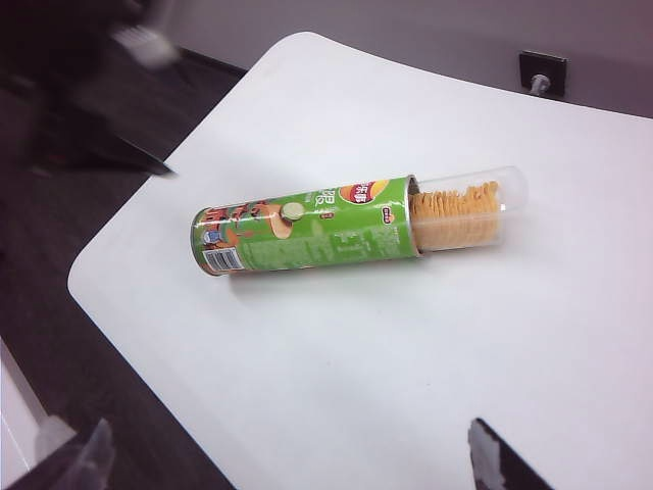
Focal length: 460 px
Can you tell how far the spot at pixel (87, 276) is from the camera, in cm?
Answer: 55.8 centimeters.
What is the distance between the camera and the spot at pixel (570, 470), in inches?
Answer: 11.5 inches.
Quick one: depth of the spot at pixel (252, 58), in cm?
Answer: 170.2 centimeters.
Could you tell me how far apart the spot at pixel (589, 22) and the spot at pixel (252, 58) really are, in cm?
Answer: 122.8 centimeters.
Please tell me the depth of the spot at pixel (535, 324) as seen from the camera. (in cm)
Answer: 34.7 centimeters.
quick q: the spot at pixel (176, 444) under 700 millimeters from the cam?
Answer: No.
